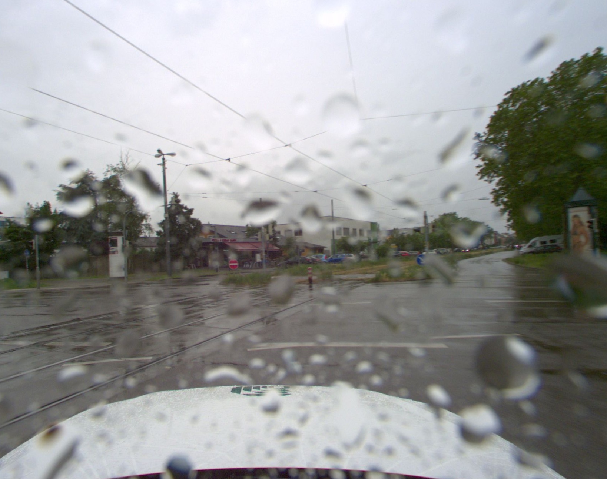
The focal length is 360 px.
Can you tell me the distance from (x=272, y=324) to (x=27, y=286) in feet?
74.1

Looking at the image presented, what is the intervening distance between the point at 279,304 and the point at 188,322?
3.31 metres

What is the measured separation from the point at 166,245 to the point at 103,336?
31.6 metres

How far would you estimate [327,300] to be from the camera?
37.6 ft

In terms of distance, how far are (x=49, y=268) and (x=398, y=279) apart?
36236 millimetres

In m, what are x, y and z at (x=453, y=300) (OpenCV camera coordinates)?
(3.91, 1.62, 10.25)

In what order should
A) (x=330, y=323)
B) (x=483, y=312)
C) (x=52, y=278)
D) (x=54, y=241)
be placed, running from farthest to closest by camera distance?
(x=52, y=278) > (x=54, y=241) > (x=483, y=312) > (x=330, y=323)

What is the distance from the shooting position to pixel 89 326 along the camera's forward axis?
8.04m

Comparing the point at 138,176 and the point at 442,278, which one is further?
the point at 138,176

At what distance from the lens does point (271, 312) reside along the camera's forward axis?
30.5 ft

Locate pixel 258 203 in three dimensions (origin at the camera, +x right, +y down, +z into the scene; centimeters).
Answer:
(-313, -236, 2356)

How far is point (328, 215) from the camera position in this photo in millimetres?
76254

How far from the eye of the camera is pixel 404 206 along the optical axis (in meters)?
19.1

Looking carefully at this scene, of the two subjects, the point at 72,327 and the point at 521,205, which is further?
the point at 521,205

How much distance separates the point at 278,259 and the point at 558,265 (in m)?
35.0

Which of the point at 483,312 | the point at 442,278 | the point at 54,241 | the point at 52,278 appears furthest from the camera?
the point at 52,278

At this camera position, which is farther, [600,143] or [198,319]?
[600,143]

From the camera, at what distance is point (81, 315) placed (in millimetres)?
9509

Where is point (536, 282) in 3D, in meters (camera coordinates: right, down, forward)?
(8.62, 1.64, 14.89)

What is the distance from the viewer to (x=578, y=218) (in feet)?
87.9

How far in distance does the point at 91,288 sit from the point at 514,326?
134ft

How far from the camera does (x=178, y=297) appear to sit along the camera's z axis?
13382 millimetres

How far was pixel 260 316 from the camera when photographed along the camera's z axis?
875cm
